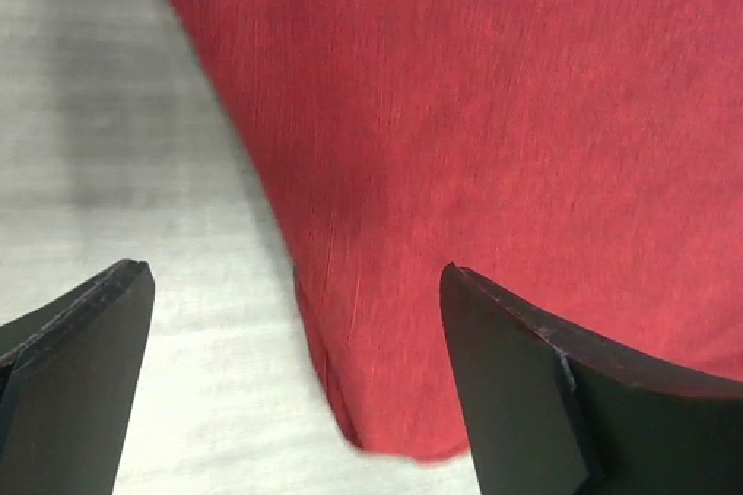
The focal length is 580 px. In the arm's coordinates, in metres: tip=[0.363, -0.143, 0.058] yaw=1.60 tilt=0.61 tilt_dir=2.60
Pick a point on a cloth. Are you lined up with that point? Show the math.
Cloth: at (497, 67)
Going straight down, the gripper lands at: (248, 219)
Error right in the picture ≈ 0.090 m
Error up in the picture ≈ 0.045 m
Picture right, in the arm's axes = (cos(yaw), sin(yaw)) = (cos(1.60), sin(1.60)) = (-0.029, 1.000)
Picture up, in the arm's axes = (-sin(yaw), cos(yaw)) = (-1.000, -0.029)
Move = error right × picture right + error up × picture up = 0.090 × (-0.029, 1.000) + 0.045 × (-1.000, -0.029) = (-0.048, 0.089) m
New position = tip + move = (0.363, -0.143) + (-0.048, 0.089) = (0.315, -0.054) m
Distance to move = √((-0.048)² + 0.089²) = 0.101 m
Lined up (within 0.02 m)? 0.101 ≥ 0.02, so no
